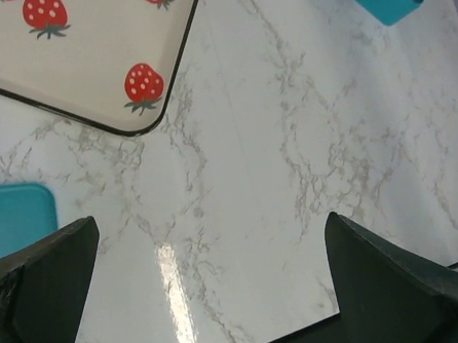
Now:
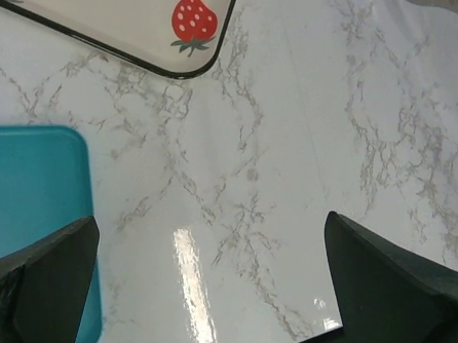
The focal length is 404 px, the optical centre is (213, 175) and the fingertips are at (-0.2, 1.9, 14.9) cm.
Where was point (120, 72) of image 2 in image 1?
[81, 132]
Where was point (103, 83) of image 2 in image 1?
[67, 143]
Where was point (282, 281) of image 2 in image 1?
[227, 301]
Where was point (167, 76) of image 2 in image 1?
[121, 134]
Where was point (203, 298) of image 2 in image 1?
[158, 319]
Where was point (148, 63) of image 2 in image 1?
[102, 124]
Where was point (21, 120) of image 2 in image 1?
out of view
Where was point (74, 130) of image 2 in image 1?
[43, 185]
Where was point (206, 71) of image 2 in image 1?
[156, 126]
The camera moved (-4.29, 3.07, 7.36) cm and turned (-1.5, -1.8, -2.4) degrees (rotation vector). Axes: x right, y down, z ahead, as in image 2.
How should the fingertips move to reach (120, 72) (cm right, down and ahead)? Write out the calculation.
Match in image 1: (81, 132)
Lens distortion: small
With the camera's turn undone = (81, 132) rotated by (1.5, 1.8, 2.4) degrees = (97, 117)
Disparity in y = 117 - 72 = 45 px
Pixels from centre = 117 - 175 = -58 px
Depth = (focal length * move down - pixels from centre * move ahead) / disparity = (404 * 3.07 - (-58) * 7.36) / 45 = (1240.28 - (-426.88)) / 45 = 1667.16 / 45 = 37.0 cm
Right of the camera = (x - centre x) * depth / focal length = (120 - 213) * 37.0 / 404 = -8.5 cm
Down from the camera = (y - centre y) * depth / focal length = (72 - 175) * 37.0 / 404 = -9.4 cm
Offset = (right, down, depth) - fingertips = (-8.5, -9.4, 37.0) - (-0.2, 1.9, 14.9) = (-8.3, -11.3, 22.1) cm
Between the fingers? no
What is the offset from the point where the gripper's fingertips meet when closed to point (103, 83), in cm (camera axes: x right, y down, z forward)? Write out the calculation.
Match in image 1: (67, 143)
Lens distortion: small
With the camera's turn undone = (67, 143) rotated by (1.5, 1.8, 2.4) degrees = (83, 127)
Disparity in y = 127 - 83 = 44 px
Pixels from centre = 127 - 175 = -48 px
Depth = (focal length * move down - pixels from centre * move ahead) / disparity = (404 * 3.07 - (-48) * 7.36) / 44 = (1240.28 - (-353.28)) / 44 = 1593.56 / 44 = 36.2 cm
Right of the camera = (x - centre x) * depth / focal length = (103 - 213) * 36.2 / 404 = -9.9 cm
Down from the camera = (y - centre y) * depth / focal length = (83 - 175) * 36.2 / 404 = -8.2 cm
Offset = (right, down, depth) - fingertips = (-9.9, -8.2, 36.2) - (-0.2, 1.9, 14.9) = (-9.7, -10.1, 21.3) cm
Between the fingers? no
